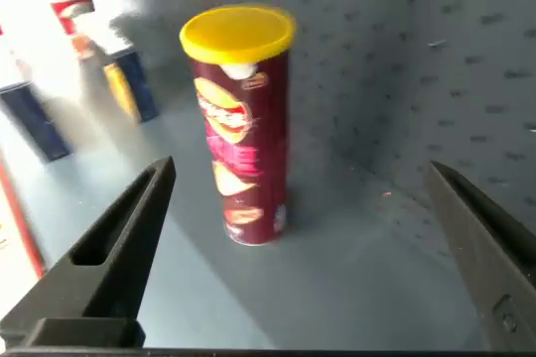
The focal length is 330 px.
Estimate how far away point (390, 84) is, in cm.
27.9
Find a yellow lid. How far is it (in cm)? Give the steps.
Pixel: (232, 35)
Endpoints: (180, 35), (293, 35)
Size in the image = 293 - 180 = 113 px
True size: about 7.2 cm
Distance from the camera = focal length * true size / size in the image = 330 * 7.2 / 113 = 21.0 cm
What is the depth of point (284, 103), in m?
0.233
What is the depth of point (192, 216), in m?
0.375
